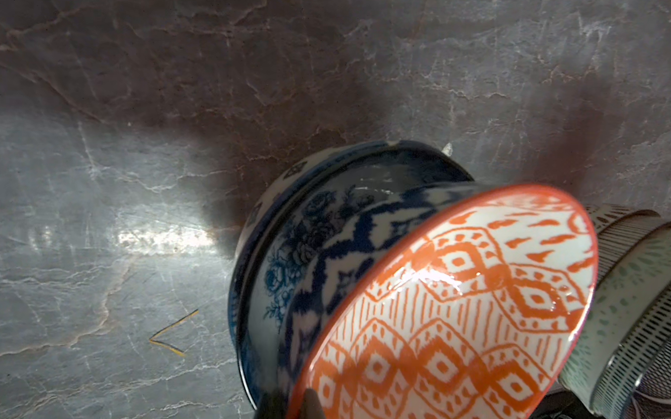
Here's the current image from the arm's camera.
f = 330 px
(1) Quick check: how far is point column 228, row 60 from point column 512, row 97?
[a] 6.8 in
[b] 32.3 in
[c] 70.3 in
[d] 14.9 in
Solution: a
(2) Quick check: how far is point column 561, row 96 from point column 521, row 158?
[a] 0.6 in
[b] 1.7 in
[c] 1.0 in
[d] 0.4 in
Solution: b
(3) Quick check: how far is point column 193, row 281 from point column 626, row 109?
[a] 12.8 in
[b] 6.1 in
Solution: a
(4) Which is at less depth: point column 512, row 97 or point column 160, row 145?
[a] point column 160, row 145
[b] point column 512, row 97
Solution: a
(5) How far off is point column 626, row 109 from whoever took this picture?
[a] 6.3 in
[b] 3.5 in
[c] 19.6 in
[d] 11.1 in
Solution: d
